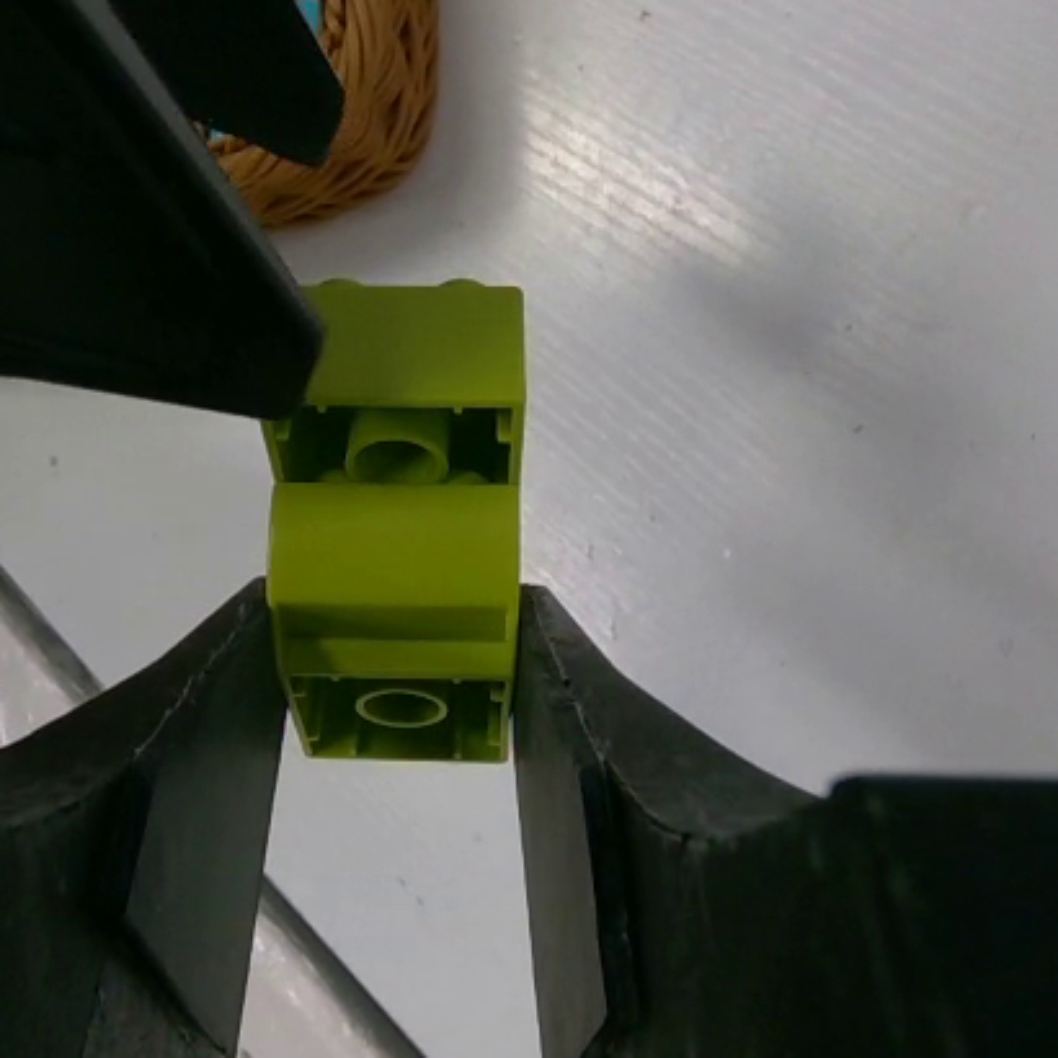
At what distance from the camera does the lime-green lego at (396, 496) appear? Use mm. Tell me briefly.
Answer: The distance between the lens and the lime-green lego at (396, 496) is 127 mm.
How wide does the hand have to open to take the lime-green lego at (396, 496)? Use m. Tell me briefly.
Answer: Edge to edge, the lime-green lego at (396, 496) spans 0.031 m.
